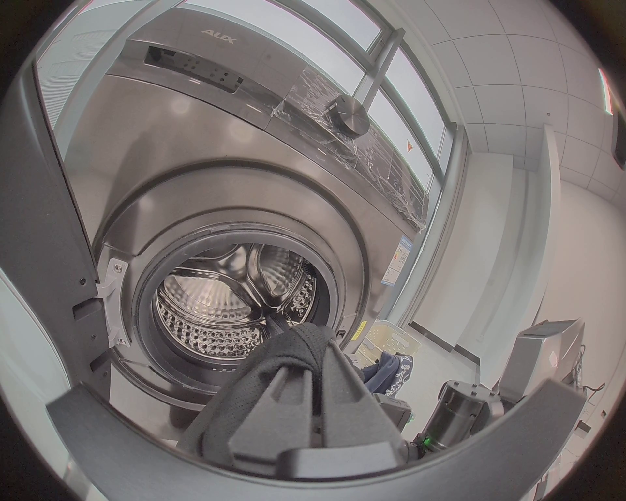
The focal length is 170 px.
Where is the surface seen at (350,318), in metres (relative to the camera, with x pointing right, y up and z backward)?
(0.077, -0.144, -0.334)

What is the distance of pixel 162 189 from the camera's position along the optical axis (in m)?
0.13

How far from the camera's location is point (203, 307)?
453 mm

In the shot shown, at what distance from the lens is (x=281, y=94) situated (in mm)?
136

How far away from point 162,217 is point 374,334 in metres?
1.00

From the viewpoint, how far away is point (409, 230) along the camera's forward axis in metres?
0.33

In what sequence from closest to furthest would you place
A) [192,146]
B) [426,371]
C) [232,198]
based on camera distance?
[192,146] → [232,198] → [426,371]

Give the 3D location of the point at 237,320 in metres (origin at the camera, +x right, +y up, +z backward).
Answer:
(-0.253, -0.238, -0.516)

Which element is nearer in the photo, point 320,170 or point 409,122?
point 320,170

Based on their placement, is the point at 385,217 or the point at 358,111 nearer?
the point at 358,111

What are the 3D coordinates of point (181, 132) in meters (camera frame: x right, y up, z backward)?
(-0.125, 0.111, -0.114)

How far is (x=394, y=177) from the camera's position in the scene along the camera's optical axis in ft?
0.84

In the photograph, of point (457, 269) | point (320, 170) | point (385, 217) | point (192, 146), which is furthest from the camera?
point (457, 269)

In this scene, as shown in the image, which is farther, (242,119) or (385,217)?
(385,217)

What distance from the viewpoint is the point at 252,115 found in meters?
0.14

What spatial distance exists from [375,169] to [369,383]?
2.149 ft

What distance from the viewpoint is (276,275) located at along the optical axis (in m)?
0.55

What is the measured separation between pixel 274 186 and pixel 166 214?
12.2 centimetres

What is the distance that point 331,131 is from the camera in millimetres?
177

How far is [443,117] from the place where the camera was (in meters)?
1.41

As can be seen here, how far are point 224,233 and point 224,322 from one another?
0.45 meters

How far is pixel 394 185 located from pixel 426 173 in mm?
1988

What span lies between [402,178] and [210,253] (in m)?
0.48
